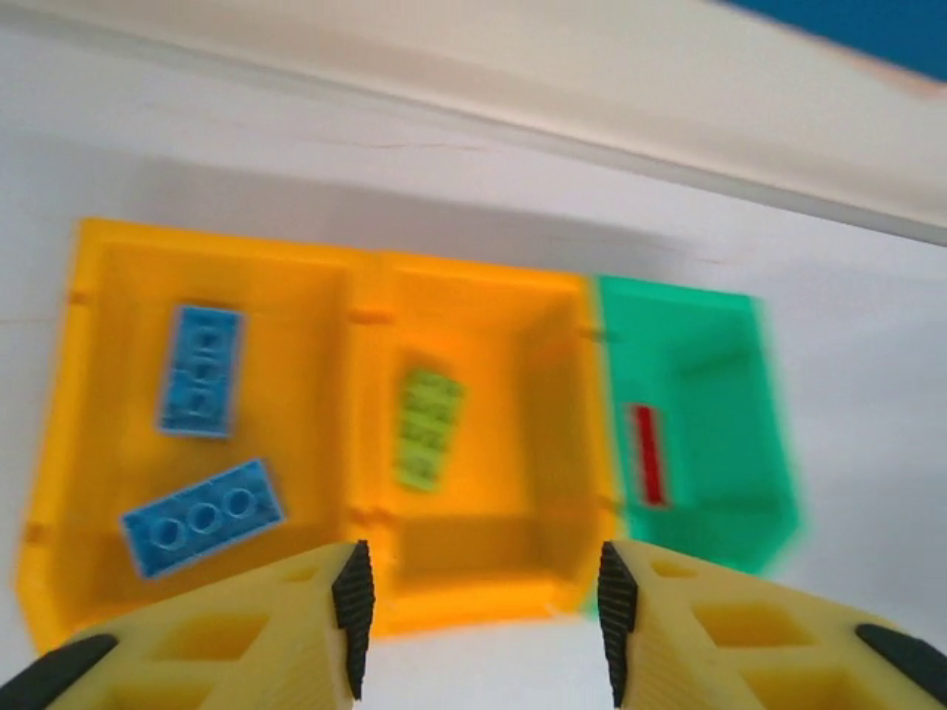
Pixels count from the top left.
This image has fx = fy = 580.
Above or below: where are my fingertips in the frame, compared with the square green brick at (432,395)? below
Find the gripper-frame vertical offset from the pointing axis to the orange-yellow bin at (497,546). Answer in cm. down: 17.2 cm
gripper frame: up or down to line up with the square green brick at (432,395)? down
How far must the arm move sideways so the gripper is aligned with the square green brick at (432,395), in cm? left: 2.6 cm
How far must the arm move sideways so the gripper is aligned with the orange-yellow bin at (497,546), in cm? right: 1.1 cm
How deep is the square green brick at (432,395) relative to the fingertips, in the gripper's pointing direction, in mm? roughly 214 mm
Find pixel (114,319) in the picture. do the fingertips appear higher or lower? lower
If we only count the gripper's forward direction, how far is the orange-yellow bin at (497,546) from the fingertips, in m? roughly 0.184 m
